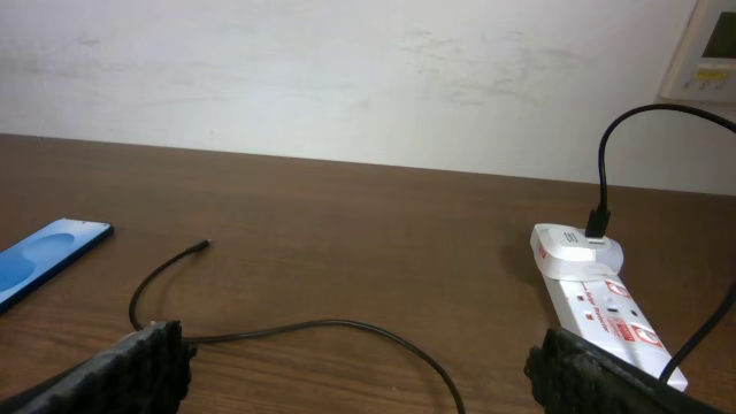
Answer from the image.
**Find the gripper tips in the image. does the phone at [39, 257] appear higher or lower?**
higher

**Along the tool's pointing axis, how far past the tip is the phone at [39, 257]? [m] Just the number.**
0.246

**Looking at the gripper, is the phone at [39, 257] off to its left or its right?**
left

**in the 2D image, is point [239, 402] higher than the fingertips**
no

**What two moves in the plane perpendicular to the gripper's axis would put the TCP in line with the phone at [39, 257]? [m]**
0.332 left, then 0.132 down

